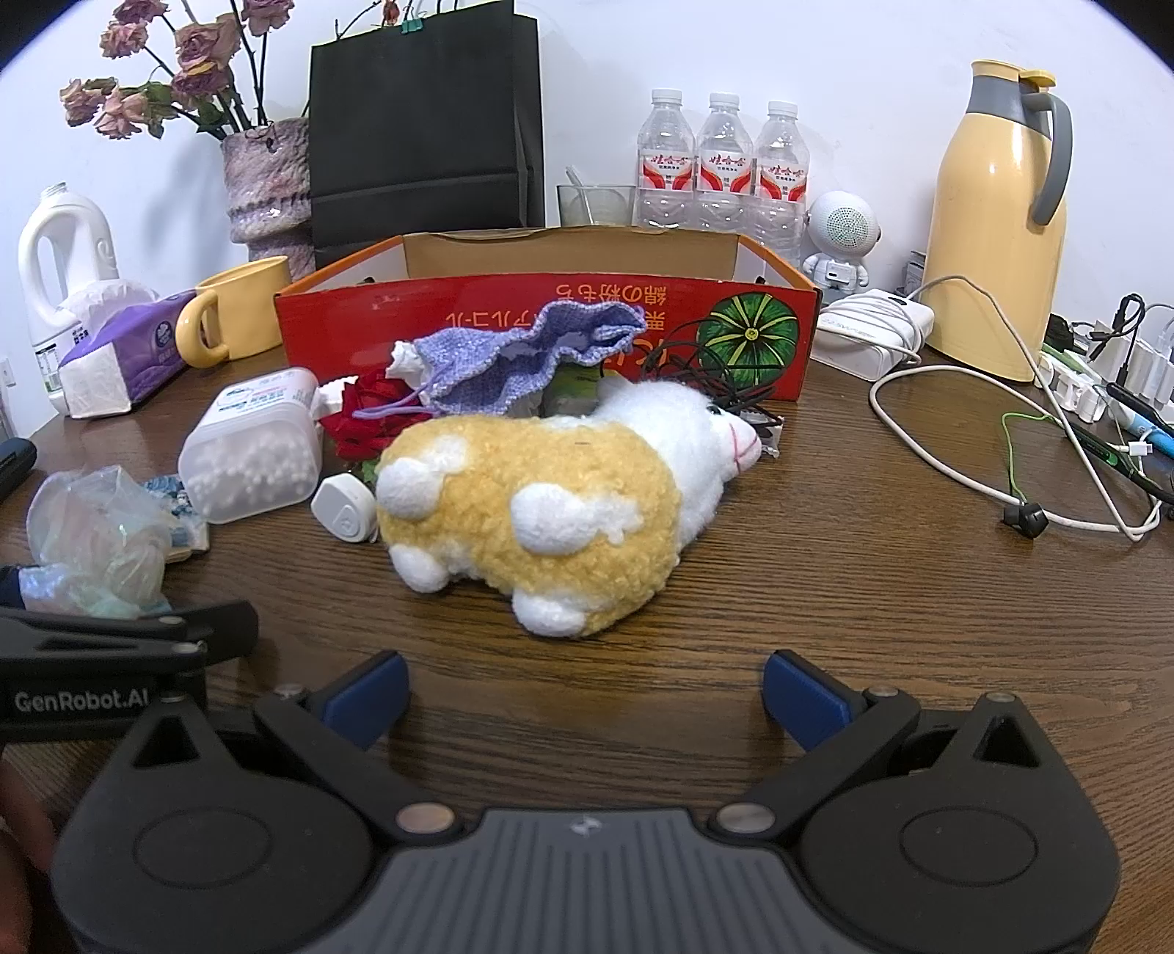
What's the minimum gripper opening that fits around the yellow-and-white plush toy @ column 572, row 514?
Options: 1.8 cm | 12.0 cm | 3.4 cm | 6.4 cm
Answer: 6.4 cm
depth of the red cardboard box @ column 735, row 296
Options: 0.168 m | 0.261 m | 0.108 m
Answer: 0.261 m
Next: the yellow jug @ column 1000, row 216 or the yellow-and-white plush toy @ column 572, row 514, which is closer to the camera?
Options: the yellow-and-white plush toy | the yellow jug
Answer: the yellow-and-white plush toy
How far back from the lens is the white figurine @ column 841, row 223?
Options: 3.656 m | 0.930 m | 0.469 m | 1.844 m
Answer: 0.469 m
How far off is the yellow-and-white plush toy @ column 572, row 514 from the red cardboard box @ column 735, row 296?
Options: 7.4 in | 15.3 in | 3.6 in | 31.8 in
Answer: 7.4 in
